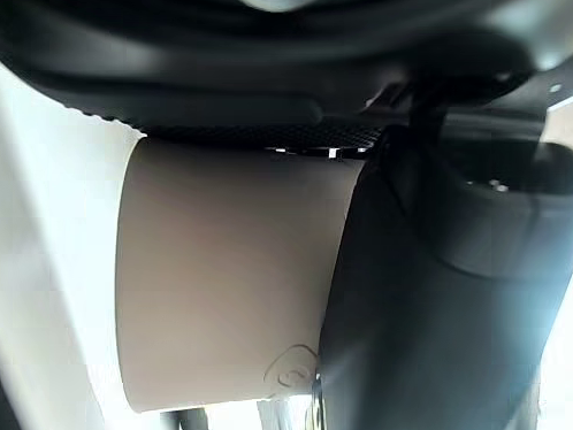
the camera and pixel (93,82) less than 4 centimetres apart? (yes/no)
no

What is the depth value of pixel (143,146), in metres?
about 0.088 metres

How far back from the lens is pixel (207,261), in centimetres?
about 8.2 centimetres

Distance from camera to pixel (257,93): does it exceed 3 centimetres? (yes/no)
yes

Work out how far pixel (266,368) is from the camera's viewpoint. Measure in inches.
about 3.4 inches

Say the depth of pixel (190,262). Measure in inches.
about 3.2 inches

